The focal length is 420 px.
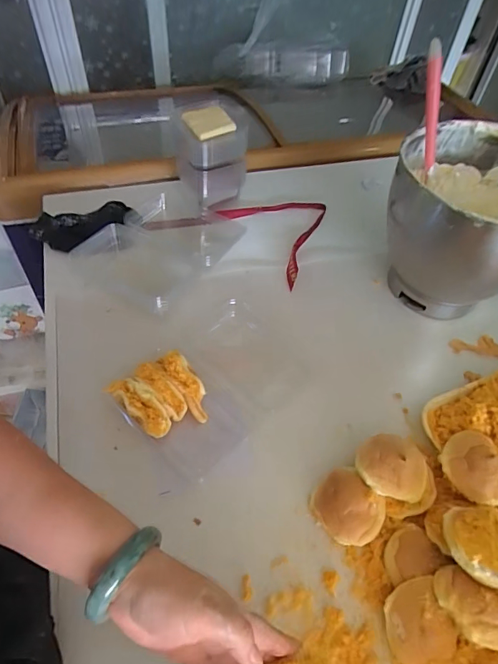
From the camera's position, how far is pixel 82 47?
47.41 inches

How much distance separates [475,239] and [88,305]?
1.785ft

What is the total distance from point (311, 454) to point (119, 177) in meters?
0.679

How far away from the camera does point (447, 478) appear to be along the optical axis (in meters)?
0.491

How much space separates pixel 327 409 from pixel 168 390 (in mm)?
211

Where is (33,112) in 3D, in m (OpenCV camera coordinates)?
(-0.544, -0.552, 1.078)

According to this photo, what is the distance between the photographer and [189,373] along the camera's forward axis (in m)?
0.526

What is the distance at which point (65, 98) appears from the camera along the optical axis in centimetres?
124.3

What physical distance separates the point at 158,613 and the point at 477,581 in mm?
293

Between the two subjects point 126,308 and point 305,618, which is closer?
point 305,618

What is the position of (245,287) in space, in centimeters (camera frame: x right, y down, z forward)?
(-0.6, -7.2, 68.6)

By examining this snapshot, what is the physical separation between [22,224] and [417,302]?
74.4 cm

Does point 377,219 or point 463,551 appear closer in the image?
point 463,551

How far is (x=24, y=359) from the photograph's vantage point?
1.463 metres

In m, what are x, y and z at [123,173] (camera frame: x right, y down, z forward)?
(-0.256, -0.322, 0.867)

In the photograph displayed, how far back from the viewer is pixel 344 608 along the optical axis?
1.358 ft

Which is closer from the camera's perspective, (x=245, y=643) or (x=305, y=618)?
(x=245, y=643)

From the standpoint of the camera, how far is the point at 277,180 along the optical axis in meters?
0.965

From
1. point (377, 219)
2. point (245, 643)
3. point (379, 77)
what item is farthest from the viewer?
point (379, 77)

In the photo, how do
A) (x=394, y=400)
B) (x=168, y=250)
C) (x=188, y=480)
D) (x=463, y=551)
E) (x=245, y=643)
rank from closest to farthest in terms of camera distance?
(x=245, y=643)
(x=463, y=551)
(x=188, y=480)
(x=394, y=400)
(x=168, y=250)

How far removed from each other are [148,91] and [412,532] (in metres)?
1.338

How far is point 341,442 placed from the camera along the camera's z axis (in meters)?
0.540

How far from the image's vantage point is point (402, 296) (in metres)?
0.693
